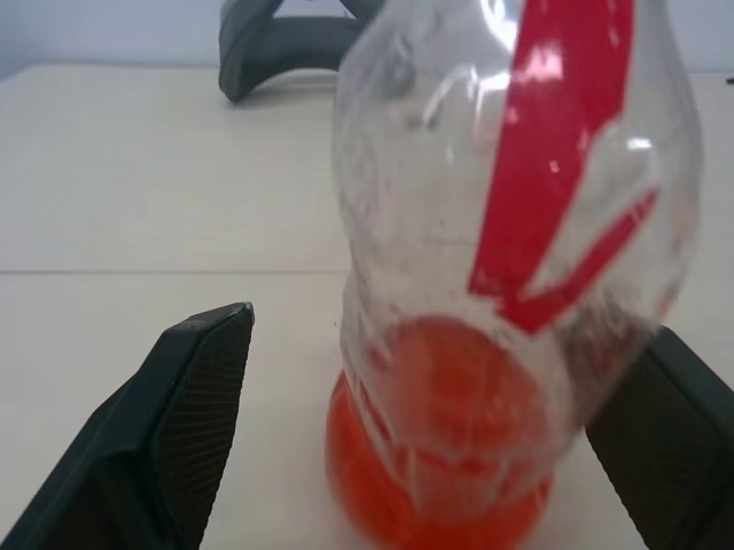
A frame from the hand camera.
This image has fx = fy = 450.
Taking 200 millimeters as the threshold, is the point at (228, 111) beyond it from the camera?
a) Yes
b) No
a
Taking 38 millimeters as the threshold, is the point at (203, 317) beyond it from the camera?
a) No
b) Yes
b
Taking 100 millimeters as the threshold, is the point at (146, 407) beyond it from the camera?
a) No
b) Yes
a
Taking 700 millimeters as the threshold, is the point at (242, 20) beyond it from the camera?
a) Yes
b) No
b
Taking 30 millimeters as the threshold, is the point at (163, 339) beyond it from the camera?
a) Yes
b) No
a
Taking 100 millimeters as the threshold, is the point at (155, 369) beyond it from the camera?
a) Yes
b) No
b
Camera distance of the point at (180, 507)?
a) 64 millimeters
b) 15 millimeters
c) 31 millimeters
a
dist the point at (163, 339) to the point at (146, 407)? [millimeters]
15 millimeters
